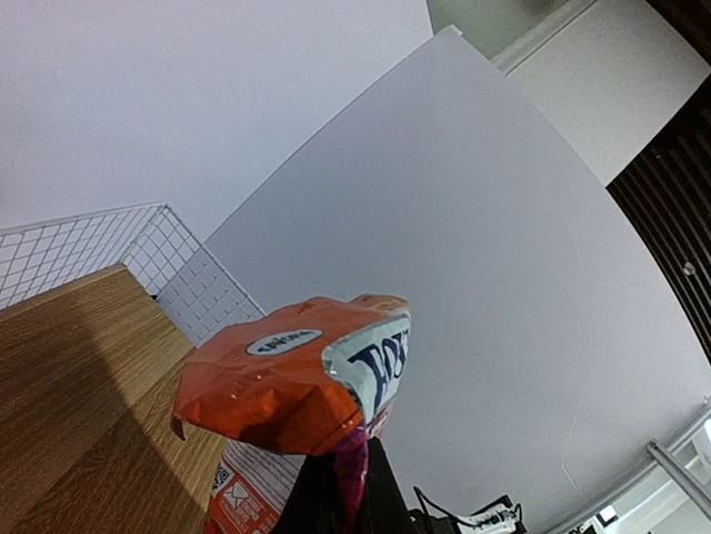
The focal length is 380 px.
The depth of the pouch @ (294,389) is 7.2 cm.
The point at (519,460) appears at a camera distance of 67.4 cm.
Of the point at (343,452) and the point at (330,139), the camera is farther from the point at (330,139).
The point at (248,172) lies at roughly 75.2 cm from the camera.
